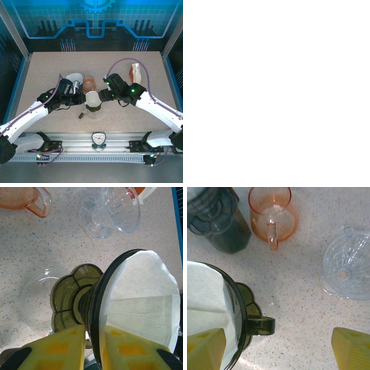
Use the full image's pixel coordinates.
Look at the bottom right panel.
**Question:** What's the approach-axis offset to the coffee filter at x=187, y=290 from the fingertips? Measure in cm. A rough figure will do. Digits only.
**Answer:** 5

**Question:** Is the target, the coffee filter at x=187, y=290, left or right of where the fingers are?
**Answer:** left

